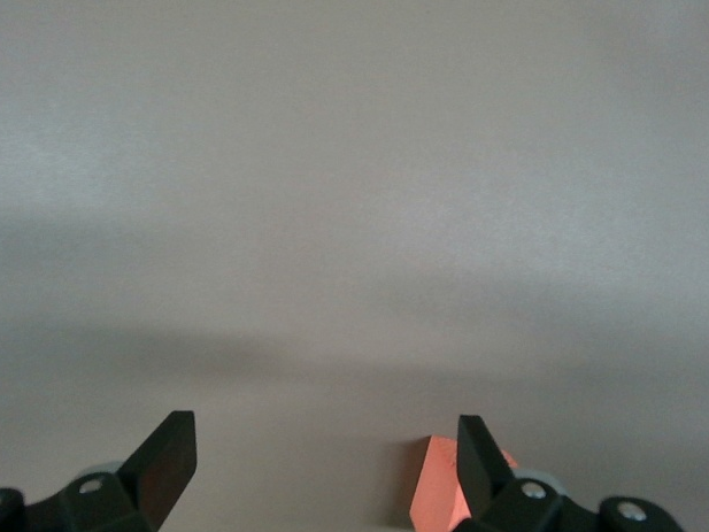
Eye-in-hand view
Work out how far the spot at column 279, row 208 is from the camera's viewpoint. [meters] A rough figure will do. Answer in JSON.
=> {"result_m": 0.30}
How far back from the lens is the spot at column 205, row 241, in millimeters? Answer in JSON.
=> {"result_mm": 296}
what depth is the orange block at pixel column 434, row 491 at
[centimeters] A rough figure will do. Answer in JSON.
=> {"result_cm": 30}
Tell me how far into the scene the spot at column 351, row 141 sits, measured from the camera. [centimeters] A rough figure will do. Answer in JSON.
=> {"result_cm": 30}
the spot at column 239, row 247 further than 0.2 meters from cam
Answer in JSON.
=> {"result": true}
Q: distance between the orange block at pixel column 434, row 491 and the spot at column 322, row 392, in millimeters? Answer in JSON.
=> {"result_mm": 101}
